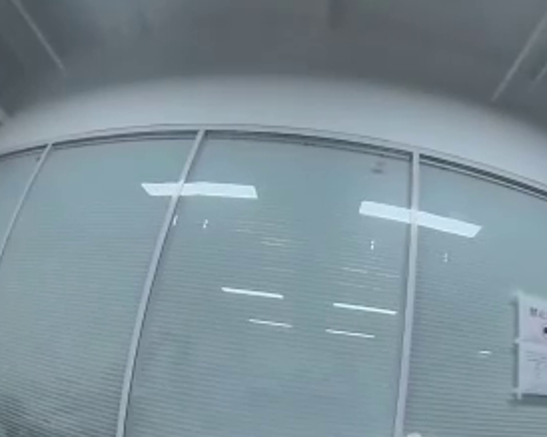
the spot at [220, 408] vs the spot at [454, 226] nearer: The spot at [220, 408]
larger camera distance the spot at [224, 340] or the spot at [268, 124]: The spot at [268, 124]
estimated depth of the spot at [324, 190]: 1.4 m
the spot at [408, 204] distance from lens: 1.3 m
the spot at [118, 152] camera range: 1.7 m
